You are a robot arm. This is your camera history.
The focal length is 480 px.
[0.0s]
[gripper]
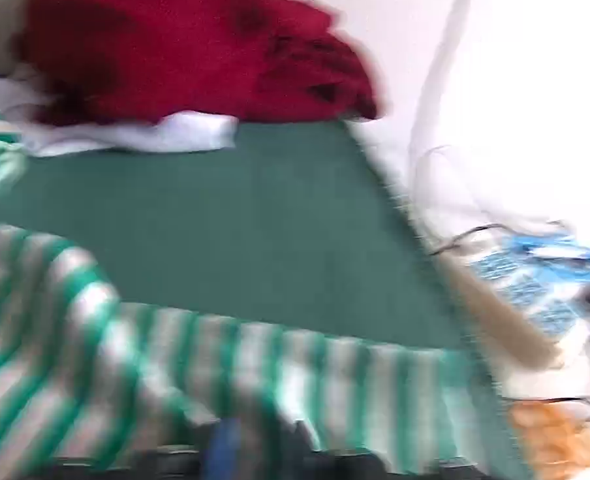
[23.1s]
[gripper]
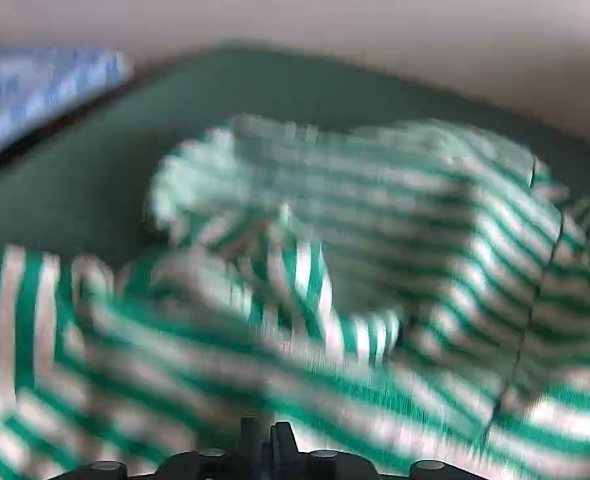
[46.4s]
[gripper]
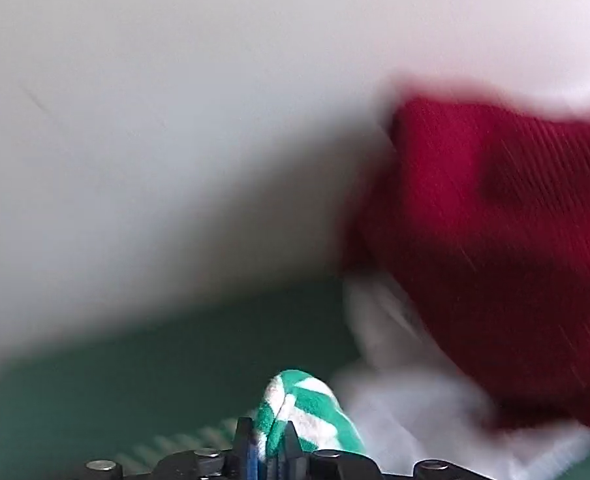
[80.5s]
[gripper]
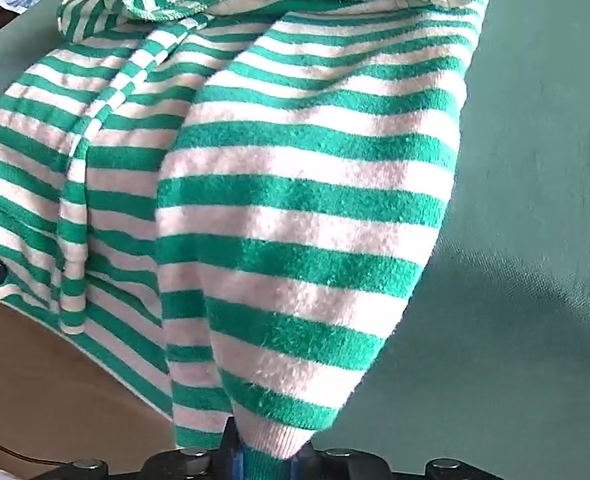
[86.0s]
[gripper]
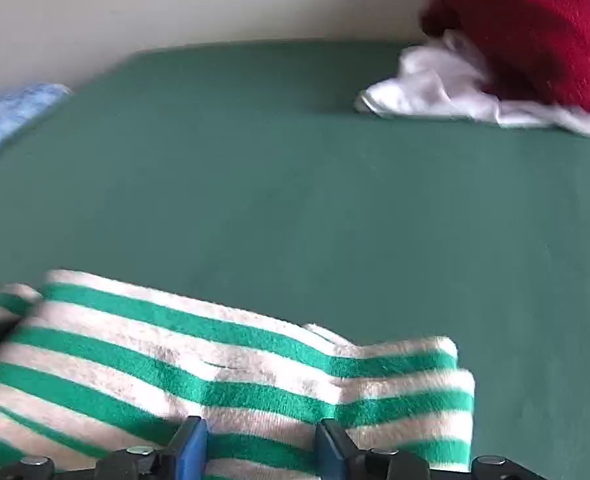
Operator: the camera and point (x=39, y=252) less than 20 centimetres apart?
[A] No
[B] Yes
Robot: [A] No
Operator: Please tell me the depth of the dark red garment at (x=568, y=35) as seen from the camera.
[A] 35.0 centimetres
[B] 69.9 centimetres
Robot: [A] 35.0 centimetres
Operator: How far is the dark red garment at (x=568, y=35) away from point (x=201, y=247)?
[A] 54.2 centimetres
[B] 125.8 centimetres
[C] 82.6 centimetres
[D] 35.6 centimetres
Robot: [D] 35.6 centimetres
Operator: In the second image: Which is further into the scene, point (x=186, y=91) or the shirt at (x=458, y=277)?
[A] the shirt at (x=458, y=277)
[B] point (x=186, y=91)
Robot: [B] point (x=186, y=91)
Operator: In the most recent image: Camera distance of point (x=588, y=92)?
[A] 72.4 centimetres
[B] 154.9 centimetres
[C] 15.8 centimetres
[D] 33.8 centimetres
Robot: [D] 33.8 centimetres
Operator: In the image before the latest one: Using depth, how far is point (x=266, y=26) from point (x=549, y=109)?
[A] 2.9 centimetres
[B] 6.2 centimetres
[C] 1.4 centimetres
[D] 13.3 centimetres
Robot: [D] 13.3 centimetres
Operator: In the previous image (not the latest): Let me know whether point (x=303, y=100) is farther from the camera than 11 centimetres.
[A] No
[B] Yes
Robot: [B] Yes
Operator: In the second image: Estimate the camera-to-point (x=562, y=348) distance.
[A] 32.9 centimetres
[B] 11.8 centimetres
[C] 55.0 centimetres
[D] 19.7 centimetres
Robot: [D] 19.7 centimetres
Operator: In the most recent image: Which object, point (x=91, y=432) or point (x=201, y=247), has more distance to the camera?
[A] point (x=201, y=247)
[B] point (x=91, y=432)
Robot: [A] point (x=201, y=247)
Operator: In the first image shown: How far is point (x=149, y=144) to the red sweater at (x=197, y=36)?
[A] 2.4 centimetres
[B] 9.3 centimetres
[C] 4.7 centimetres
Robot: [B] 9.3 centimetres
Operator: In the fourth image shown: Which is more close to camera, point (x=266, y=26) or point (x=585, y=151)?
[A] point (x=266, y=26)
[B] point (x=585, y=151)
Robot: [B] point (x=585, y=151)
